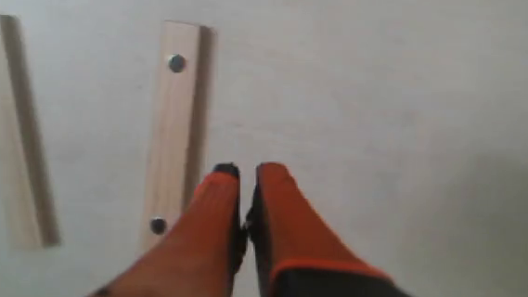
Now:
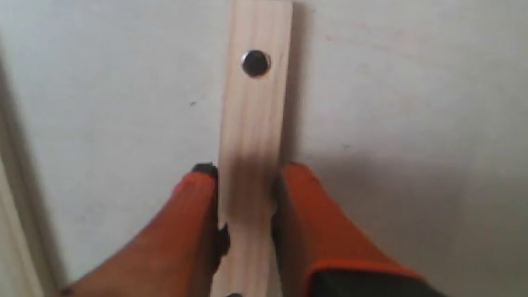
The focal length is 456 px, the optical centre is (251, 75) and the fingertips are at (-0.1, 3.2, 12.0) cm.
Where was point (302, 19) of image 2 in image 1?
[208, 37]
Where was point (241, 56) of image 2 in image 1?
[168, 58]
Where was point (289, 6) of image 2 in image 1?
[198, 28]
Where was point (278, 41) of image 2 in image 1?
[191, 50]
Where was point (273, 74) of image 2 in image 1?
[187, 71]
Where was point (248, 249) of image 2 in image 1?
[168, 185]
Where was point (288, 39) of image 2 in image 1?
[197, 50]
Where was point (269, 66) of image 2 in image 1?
[185, 65]
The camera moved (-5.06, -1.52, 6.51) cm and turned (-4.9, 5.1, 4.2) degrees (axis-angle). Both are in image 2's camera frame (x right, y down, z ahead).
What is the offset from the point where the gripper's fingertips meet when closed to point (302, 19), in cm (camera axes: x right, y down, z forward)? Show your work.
Same point in image 1: (208, 37)
Lens distortion: small
Without the rotation = (208, 37) rotated by (4.9, -5.1, -4.2) degrees = (162, 1)
Parallax in x = 162 - 302 = -140 px
Pixels from centre = 162 - 251 = -89 px
Depth = (focal length * move right - pixels from centre * move ahead) / parallax = (456 * (-5.06) - (-89) * 6.51) / (-140) = (-2307.36 - (-579.39)) / (-140) = -1727.97 / (-140) = 12.3 cm
Right of the camera = (x - centre x) * depth / focal length = (302 - 251) * 12.3 / 456 = 1.4 cm
Down from the camera = (y - centre y) * depth / focal length = (19 - 75) * 12.3 / 456 = -1.5 cm
From the fingertips = (right, down, depth) - fingertips = (1.4, -1.5, 12.3) - (-0.1, 3.2, 12.0) = (1.5, -4.7, 0.3) cm
Between the fingers? no
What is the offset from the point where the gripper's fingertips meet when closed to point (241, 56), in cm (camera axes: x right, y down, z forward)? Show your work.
Same point in image 1: (168, 58)
Lens distortion: small
Without the rotation = (168, 58) rotated by (4.9, -5.1, -4.2) degrees = (122, 26)
Parallax in x = 122 - 241 = -119 px
Pixels from centre = 122 - 251 = -129 px
Depth = (focal length * move right - pixels from centre * move ahead) / parallax = (456 * (-5.06) - (-129) * 6.51) / (-119) = (-2307.36 - (-839.79)) / (-119) = -1467.57 / (-119) = 12.3 cm
Right of the camera = (x - centre x) * depth / focal length = (241 - 251) * 12.3 / 456 = -0.3 cm
Down from the camera = (y - centre y) * depth / focal length = (56 - 75) * 12.3 / 456 = -0.5 cm
From the fingertips = (right, down, depth) - fingertips = (-0.3, -0.5, 12.3) - (-0.1, 3.2, 12.0) = (-0.2, -3.7, 0.3) cm
Between the fingers? no
